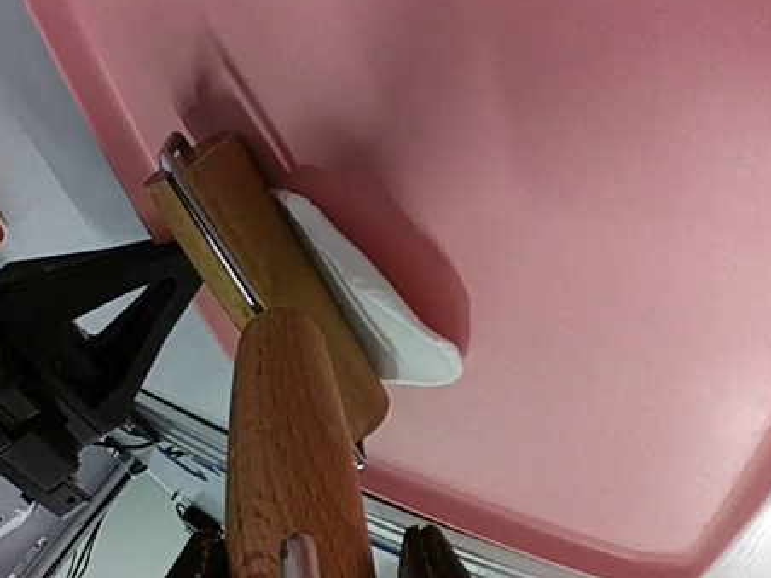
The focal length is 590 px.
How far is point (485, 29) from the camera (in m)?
0.10
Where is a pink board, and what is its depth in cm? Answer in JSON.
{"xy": [573, 77], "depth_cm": 9.3}
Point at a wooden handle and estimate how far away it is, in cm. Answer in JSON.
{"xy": [294, 483], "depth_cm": 9.8}
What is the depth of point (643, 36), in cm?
8.1
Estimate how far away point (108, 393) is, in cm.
20.9
